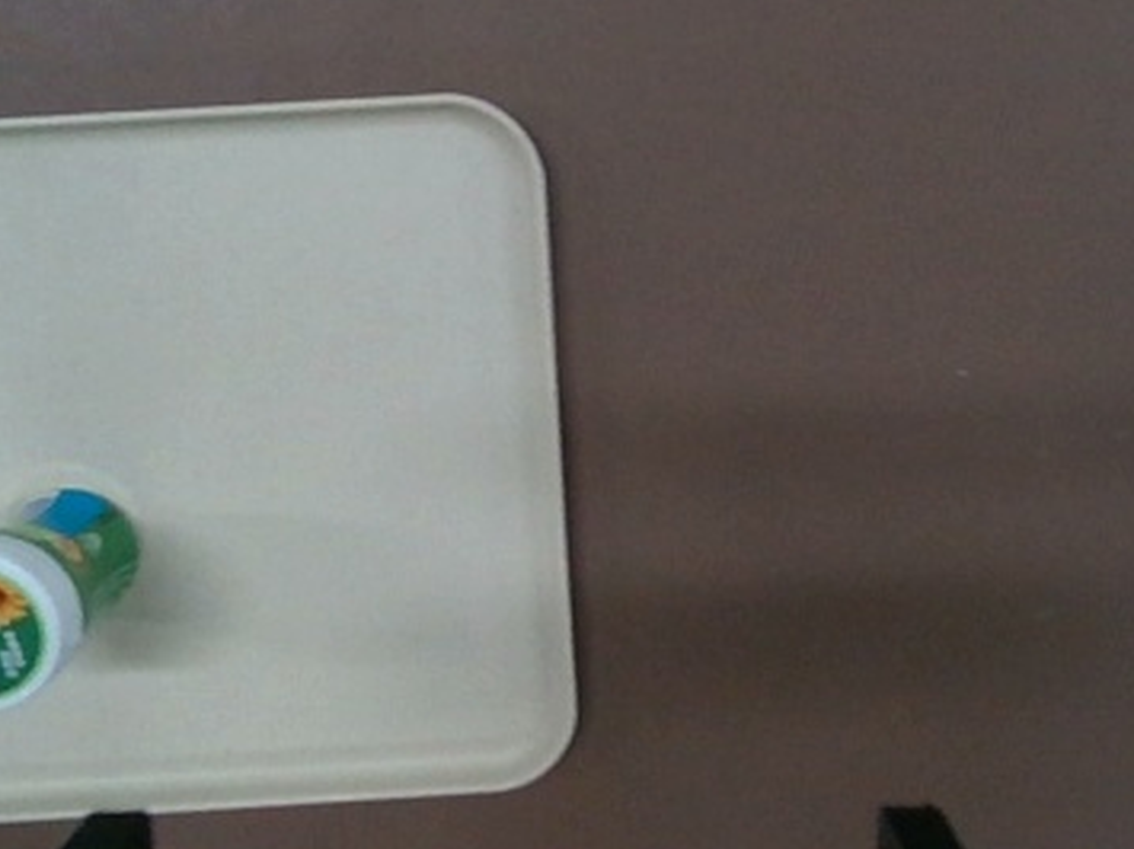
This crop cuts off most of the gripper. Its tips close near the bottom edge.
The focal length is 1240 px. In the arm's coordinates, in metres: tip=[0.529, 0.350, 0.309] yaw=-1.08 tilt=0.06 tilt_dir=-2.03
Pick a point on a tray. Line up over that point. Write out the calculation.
Tray: pixel (330, 327)
Spot straight below the gripper: (548, 391)
Offset right in the image: about -0.080 m
Offset up in the image: about 0.027 m
Image right, in the arm's axes = (cos(yaw), sin(yaw)) = (cos(-1.08), sin(-1.08)) = (0.471, -0.882)
Image up, in the arm's axes = (-sin(yaw), cos(yaw)) = (0.882, 0.471)
Move = offset right * image right + offset up * image up = -0.080 * (0.471, -0.882) + 0.027 * (0.882, 0.471) = (-0.014, 0.083) m
Goal = tip + move = (0.529, 0.350) + (-0.014, 0.083) = (0.515, 0.433) m
Length of the move = sqrt((-0.014)^2 + 0.083^2) = 0.084 m
Already lined up (within 0.02 m)? 0.084 >= 0.02, so no
